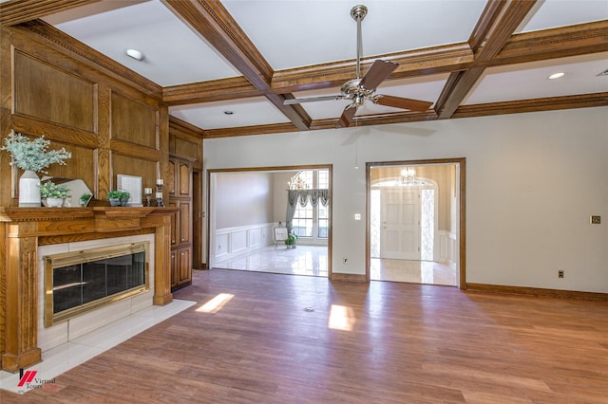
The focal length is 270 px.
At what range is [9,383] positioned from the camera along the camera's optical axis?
7.07ft

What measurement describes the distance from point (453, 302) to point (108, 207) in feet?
15.4

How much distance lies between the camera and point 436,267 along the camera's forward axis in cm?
633

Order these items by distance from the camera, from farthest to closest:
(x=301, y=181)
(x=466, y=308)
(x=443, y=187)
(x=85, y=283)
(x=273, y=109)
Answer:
(x=301, y=181)
(x=443, y=187)
(x=273, y=109)
(x=466, y=308)
(x=85, y=283)

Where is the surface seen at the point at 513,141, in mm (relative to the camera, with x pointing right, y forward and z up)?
(3431, 4492, 988)

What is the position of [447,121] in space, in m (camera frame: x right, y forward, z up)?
(2.50, 4.77, 1.40)

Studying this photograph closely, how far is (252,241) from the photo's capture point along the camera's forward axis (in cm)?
855

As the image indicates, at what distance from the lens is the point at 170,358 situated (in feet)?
8.34

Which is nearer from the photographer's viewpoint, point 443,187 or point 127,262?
point 127,262

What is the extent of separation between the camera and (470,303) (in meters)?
3.97

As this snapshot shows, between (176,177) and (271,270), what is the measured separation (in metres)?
2.76

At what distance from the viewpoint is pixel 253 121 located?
5324 millimetres

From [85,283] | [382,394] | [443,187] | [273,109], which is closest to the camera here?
[382,394]

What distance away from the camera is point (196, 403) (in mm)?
1972

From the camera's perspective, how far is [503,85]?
3.68 metres

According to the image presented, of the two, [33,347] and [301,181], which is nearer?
[33,347]

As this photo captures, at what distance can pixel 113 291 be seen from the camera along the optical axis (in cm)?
329

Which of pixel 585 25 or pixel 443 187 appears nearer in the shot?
pixel 585 25

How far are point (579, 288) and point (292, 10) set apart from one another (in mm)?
5601

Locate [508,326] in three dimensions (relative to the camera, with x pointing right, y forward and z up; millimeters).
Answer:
(2394, 3207, -1461)

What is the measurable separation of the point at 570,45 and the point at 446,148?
233cm

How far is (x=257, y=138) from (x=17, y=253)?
163 inches

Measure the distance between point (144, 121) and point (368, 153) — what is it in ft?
12.0
